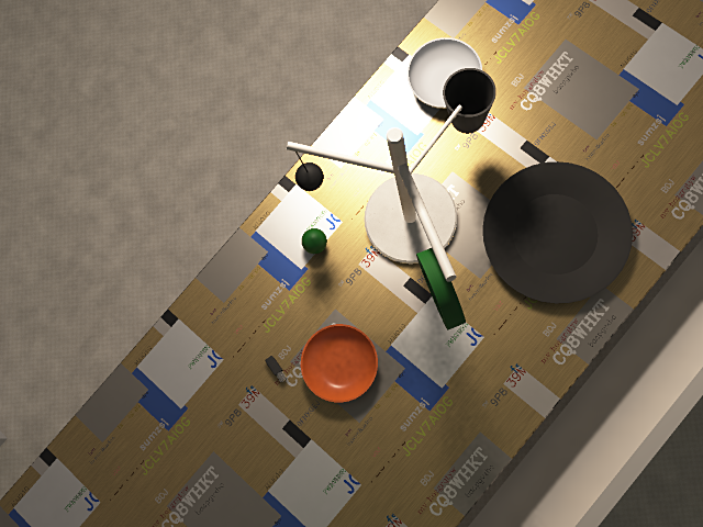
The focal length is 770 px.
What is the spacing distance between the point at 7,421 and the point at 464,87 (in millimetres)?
1620

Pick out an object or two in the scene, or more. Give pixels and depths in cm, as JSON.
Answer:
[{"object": "cup", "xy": [470, 97], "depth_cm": 116.9}, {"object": "ball", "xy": [309, 177], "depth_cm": 112.0}]

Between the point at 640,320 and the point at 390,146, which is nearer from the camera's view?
the point at 390,146

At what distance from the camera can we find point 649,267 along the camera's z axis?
1.22 meters

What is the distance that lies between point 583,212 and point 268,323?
0.55 m

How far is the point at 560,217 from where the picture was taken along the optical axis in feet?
4.10

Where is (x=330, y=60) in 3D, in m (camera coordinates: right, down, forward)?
(-0.061, -0.580, 2.203)

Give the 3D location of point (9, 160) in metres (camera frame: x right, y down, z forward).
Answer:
(-1.007, -0.302, 2.265)

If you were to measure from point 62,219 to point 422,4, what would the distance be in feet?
3.94

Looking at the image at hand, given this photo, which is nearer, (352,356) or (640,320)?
(352,356)

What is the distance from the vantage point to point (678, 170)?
4.085 feet

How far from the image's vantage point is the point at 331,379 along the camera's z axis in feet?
4.07

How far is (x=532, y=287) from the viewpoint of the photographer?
1220 millimetres

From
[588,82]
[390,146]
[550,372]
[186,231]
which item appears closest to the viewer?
[390,146]

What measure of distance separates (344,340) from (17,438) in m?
1.28

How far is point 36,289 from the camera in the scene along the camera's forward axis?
85.47 inches

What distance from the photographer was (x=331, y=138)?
1331 millimetres

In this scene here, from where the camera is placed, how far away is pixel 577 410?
1685mm
